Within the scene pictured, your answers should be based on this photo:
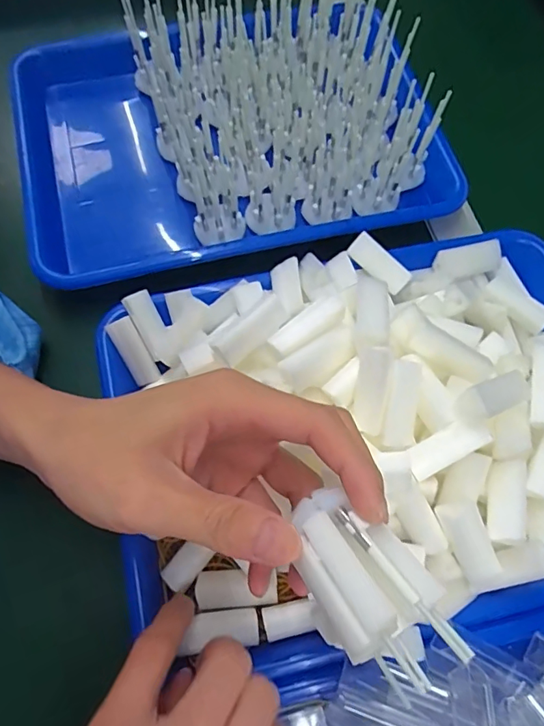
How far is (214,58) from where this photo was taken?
453 millimetres

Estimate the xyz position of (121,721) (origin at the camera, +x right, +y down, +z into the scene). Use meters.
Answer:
(-0.057, 0.137, 0.173)

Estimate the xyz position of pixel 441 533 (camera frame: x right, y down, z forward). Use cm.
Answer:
(9.0, 9.2, 25.0)

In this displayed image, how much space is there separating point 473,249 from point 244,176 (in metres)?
0.184

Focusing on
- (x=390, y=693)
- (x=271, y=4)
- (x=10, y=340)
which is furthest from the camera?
(x=271, y=4)

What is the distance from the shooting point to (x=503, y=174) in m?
1.053

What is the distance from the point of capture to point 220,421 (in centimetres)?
19.5

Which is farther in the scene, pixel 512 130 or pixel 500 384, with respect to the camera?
pixel 512 130

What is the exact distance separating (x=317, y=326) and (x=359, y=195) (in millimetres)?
174

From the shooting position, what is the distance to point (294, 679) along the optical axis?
0.241m

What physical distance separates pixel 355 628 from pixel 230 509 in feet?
0.195

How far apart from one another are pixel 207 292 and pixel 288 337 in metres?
0.097

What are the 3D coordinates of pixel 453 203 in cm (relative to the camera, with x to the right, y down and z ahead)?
(13.9, -11.8, 38.9)

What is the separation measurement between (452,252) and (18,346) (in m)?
0.299

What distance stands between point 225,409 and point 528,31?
96.2cm

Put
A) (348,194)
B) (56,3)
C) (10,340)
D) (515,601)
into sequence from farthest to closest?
(56,3), (348,194), (10,340), (515,601)

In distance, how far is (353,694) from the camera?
0.239m

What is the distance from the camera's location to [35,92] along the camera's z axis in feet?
1.501

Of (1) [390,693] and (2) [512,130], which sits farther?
(2) [512,130]

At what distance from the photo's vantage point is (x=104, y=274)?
1.160ft

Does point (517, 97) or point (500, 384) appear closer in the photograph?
point (500, 384)

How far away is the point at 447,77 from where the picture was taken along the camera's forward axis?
3.075ft

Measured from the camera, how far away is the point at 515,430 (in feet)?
0.860
